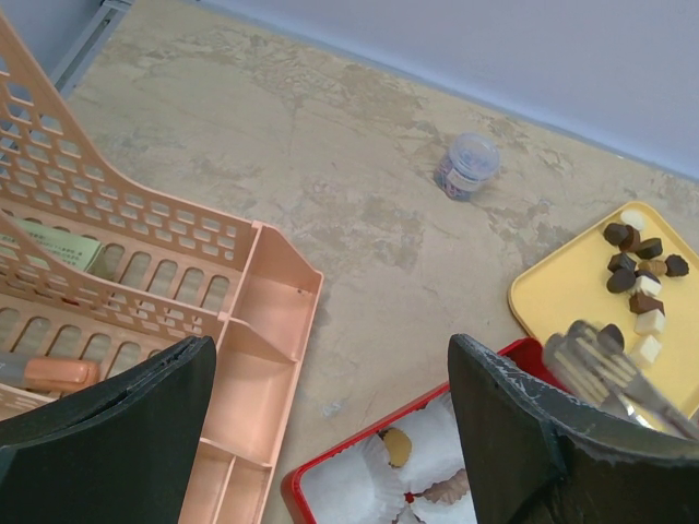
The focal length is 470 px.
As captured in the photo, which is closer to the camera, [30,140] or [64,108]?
[64,108]

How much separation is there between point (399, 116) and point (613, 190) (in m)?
0.319

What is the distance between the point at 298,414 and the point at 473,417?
295 millimetres

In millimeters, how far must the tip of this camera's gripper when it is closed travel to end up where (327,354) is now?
279

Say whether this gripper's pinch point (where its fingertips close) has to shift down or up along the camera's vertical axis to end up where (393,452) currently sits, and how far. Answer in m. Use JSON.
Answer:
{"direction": "down", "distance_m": 0.128}

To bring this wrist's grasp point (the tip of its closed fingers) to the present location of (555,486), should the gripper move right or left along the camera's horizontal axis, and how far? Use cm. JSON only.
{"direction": "right", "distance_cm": 3.8}

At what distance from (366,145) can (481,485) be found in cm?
48.5

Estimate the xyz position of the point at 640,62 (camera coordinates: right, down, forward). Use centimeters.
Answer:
(37.9, -25.9, 60.3)

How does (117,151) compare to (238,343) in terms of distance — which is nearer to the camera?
(238,343)

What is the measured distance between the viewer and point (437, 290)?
0.485 m

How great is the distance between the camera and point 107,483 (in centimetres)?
8.2

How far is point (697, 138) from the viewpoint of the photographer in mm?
683

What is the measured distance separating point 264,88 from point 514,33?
0.327m

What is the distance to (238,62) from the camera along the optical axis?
56.6 centimetres

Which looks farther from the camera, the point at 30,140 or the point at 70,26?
the point at 70,26

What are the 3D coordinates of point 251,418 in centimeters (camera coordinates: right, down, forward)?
(-7.4, 11.9, 35.5)

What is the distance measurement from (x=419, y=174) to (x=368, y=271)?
6.10 inches

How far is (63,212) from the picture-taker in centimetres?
40.3

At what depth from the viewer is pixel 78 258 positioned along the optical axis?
34.2 centimetres

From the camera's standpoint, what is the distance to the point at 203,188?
1.536 feet

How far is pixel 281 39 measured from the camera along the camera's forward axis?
60.6 cm

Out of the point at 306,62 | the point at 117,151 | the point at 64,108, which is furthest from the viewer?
the point at 306,62

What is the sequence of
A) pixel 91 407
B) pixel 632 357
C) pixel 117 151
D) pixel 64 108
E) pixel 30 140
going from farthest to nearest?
pixel 632 357 → pixel 117 151 → pixel 30 140 → pixel 64 108 → pixel 91 407

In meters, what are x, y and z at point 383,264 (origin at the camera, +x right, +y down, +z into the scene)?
(0.036, 0.003, 0.483)

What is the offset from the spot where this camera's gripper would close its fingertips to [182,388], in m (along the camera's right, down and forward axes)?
(-0.036, 0.005, -0.029)

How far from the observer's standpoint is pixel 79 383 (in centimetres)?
33.9

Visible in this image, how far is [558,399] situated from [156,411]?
0.277 feet
